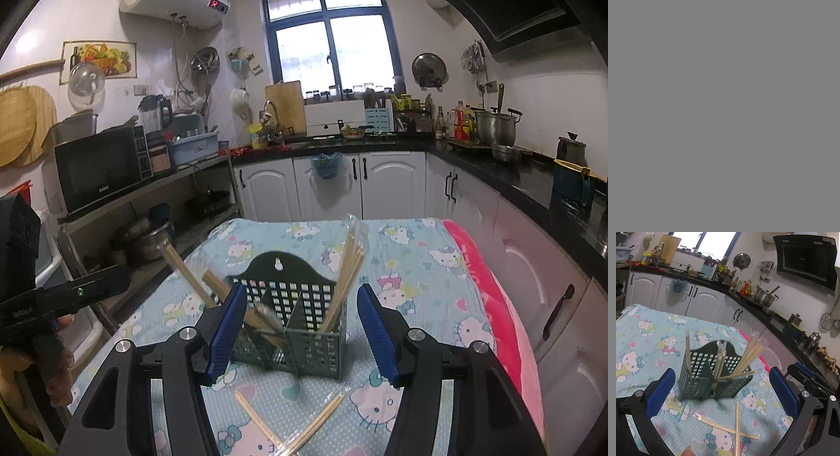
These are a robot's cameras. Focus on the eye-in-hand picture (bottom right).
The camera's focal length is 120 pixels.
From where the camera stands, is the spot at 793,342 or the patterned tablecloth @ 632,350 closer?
patterned tablecloth @ 632,350
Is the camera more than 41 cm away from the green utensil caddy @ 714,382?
Nope
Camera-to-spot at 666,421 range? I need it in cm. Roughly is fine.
19
